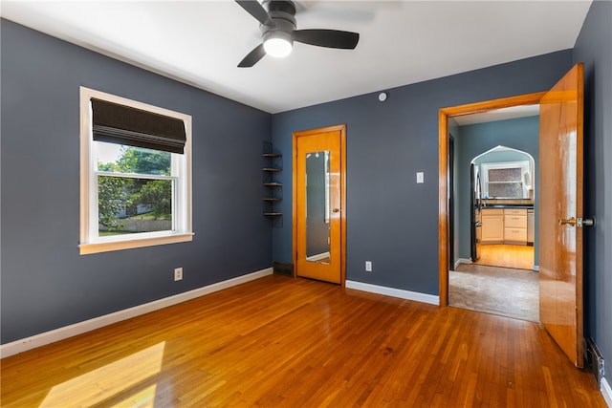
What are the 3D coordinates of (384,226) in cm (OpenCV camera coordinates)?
(97, 28, 357)

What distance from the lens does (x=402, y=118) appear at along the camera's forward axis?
3451 millimetres

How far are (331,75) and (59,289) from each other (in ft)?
10.5

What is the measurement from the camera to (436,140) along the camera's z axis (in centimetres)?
323

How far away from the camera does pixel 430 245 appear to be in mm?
3250

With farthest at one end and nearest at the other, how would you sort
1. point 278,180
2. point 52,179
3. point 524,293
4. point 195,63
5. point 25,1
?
1. point 278,180
2. point 524,293
3. point 195,63
4. point 52,179
5. point 25,1

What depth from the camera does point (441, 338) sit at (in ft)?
7.89

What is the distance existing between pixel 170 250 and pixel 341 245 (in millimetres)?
2096

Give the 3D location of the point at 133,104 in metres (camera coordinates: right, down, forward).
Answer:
(-1.71, -0.98, 2.87)

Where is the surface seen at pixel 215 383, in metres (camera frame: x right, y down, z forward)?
(-0.57, 1.13, 1.83)

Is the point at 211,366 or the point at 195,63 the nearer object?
the point at 211,366

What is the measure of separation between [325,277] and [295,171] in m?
1.61

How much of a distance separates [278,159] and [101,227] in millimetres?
2528

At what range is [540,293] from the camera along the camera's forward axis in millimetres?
2621

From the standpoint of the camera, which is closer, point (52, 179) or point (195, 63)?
point (52, 179)

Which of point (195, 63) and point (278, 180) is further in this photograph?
point (278, 180)

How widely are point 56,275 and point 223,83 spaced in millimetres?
2462

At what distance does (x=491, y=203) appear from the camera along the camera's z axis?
7.37 meters

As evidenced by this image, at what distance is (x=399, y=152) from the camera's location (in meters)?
3.47

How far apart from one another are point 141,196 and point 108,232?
476 millimetres

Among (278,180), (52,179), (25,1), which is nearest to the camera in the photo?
(25,1)

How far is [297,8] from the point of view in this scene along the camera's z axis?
199 cm

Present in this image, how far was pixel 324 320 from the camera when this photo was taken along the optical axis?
278cm
